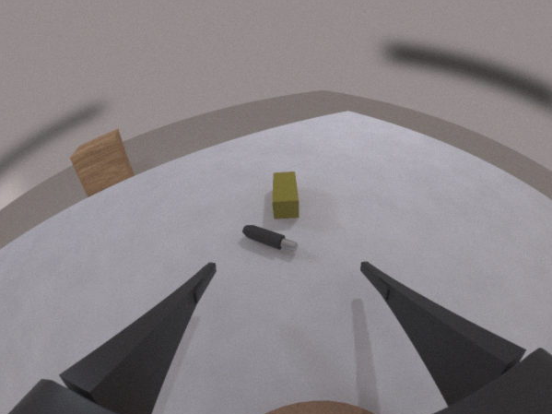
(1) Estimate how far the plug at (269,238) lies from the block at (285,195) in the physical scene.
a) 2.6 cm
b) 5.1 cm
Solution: b
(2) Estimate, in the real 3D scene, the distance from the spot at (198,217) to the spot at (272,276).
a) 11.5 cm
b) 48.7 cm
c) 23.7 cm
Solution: a
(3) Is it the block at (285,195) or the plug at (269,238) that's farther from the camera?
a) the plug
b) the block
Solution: b
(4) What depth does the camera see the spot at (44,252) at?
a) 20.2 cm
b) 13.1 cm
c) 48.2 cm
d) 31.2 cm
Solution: a
